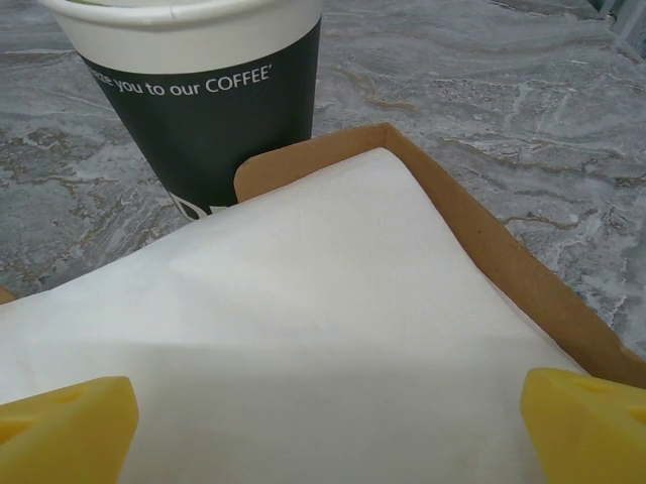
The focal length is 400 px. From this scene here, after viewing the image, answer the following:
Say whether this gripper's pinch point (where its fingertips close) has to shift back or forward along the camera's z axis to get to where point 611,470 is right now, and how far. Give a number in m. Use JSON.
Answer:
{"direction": "back", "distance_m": 0.026}

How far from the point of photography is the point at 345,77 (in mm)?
272

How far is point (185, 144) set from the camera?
13.1cm

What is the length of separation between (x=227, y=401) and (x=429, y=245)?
0.08 metres

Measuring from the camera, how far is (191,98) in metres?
0.12

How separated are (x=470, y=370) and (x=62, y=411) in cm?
9.8

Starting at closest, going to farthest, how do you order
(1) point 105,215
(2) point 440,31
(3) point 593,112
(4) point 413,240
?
1. (4) point 413,240
2. (1) point 105,215
3. (3) point 593,112
4. (2) point 440,31

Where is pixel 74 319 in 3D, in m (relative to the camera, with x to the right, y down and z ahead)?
(-0.079, 0.024, 0.123)

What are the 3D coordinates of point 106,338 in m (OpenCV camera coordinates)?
(-0.067, 0.029, 0.119)

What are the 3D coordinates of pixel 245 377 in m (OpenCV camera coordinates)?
(-0.022, 0.038, 0.112)

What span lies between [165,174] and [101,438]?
0.10m

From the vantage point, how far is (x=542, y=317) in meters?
0.12

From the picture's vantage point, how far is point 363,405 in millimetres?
106

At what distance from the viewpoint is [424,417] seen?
0.340 ft

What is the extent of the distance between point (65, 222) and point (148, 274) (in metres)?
0.10

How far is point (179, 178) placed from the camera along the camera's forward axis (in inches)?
5.80

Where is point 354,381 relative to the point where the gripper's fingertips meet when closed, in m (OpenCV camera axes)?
(0.007, 0.004, 0.017)

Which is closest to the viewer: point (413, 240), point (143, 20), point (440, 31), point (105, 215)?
point (143, 20)

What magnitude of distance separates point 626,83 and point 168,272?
1.037ft

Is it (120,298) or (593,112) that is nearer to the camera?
(120,298)

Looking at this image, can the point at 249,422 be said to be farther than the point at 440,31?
No

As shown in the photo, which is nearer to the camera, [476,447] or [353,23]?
[476,447]

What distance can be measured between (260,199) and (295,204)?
0.54 inches

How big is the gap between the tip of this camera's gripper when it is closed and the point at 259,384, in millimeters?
26

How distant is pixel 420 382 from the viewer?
0.11 metres

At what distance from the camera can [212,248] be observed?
5.32 inches

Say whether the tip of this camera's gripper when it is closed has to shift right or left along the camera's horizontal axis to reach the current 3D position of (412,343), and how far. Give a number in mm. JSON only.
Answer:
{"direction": "right", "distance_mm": 25}
